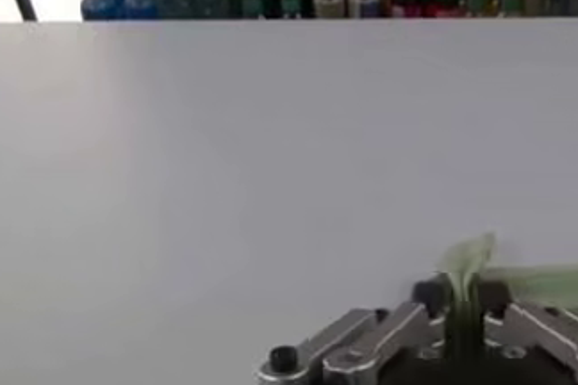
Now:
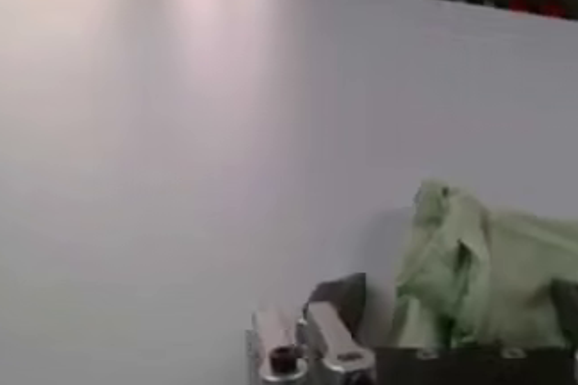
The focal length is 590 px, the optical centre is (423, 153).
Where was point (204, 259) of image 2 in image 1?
out of view
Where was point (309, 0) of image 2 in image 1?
[140, 79]
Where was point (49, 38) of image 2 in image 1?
out of view
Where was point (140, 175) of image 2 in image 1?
out of view
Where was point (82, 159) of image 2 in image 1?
out of view
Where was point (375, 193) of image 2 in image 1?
out of view
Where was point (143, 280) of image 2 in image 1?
out of view
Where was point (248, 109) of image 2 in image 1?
out of view
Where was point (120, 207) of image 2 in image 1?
out of view
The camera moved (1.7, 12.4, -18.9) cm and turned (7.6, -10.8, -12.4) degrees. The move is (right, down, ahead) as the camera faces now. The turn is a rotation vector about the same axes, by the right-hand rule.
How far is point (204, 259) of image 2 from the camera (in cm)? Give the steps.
In image 1: out of view, so can't triangulate
Estimated depth ≈ 24.6 cm
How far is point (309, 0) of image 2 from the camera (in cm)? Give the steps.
In image 1: (140, 79)
Lens distortion: small
Corrected for the turn = (140, 79) rotated by (-7.6, 10.8, 12.4) degrees = (281, 117)
Shift in y = 117 - 0 = 117 px
Pixels from centre = 117 - 153 = -36 px
Depth = (focal length · move down - pixels from centre · move ahead) / shift = (590 · 12.4 - (-36) · (-18.9)) / 117 = (7316 - 680.4) / 117 = 6635.6 / 117 = 56.7 cm
